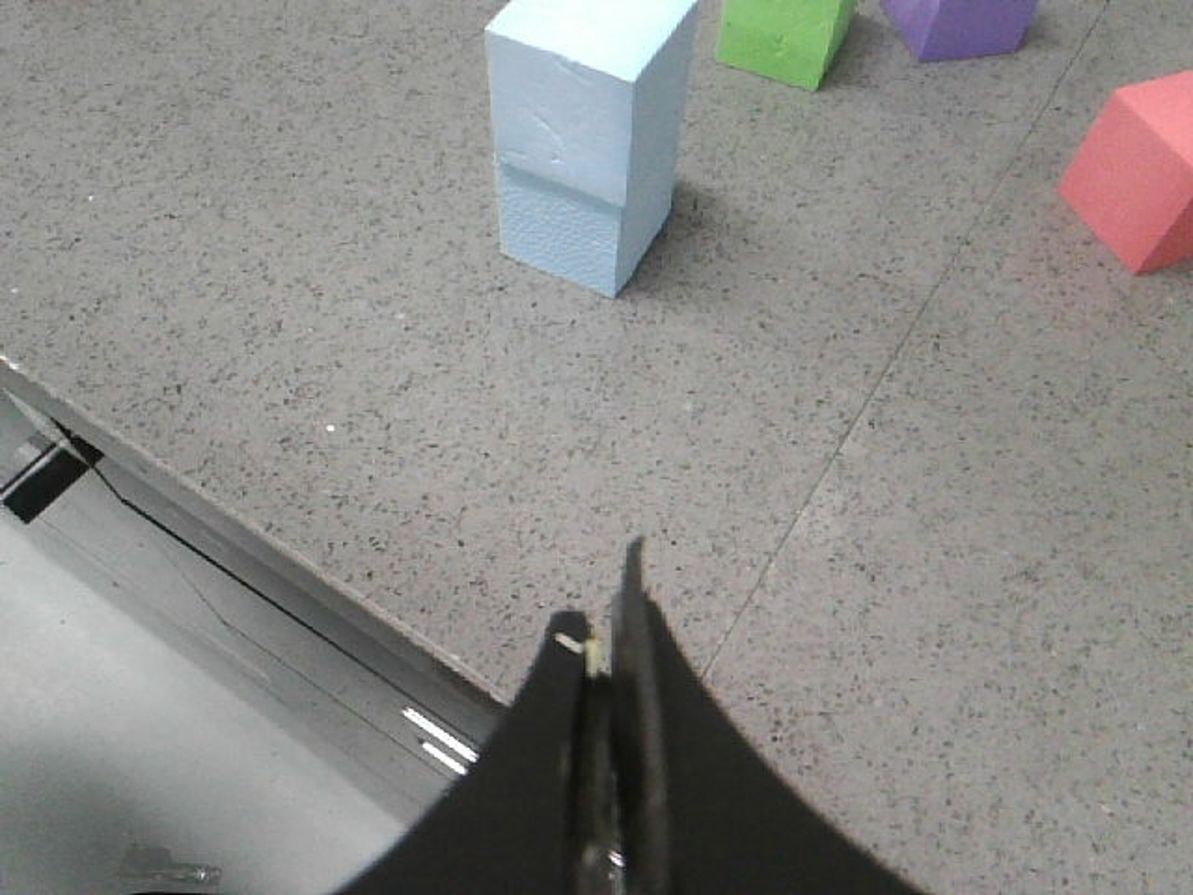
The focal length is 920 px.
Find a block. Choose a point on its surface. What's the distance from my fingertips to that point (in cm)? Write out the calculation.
Where the fingertips would meet: pixel (614, 677), depth: about 11.7 cm
Block: pixel (1128, 178), depth: about 42.1 cm
Forward = object depth - fingertip depth = 42.1 - 11.7 = 30.4 cm
Right of the fingertips: about 24.1 cm
Down from the fingertips: about -14.4 cm
Distance = sqrt(forward^2 + right^2 + down^2) = sqrt(30.4^2 + 24.1^2 + (-14.4)^2) = 41.4 cm
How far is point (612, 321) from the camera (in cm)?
41.0
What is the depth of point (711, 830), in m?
0.068
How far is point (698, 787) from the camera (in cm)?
7.5
